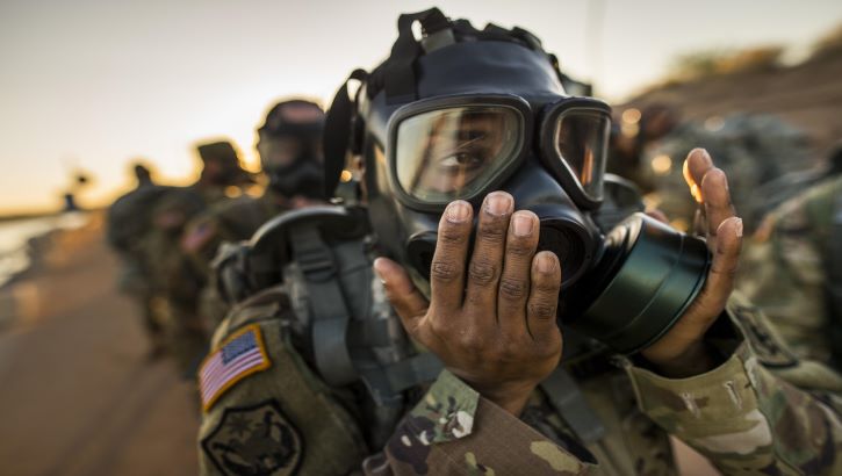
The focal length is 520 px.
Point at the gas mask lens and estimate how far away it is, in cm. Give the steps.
Location: (455, 150)
Opposite edges: (396, 173), (523, 124)
Span in the image = √((523 − 396)² + (173 − 124)²) = 136 px
True span ≈ 10.6 cm
Depth = focal length × true span / span in the image = 520 × 10.6 / 136 = 40.5 cm
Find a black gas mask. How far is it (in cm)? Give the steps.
Location: (520, 152)
Opposite edges: (378, 69), (684, 305)
Span in the image = √((684 − 378)² + (305 − 69)²) = 386 px
True span ≈ 30.3 cm
Depth = focal length × true span / span in the image = 520 × 30.3 / 386 = 40.8 cm
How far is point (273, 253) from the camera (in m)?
0.541
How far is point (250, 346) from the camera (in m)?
0.431
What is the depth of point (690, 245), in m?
0.383
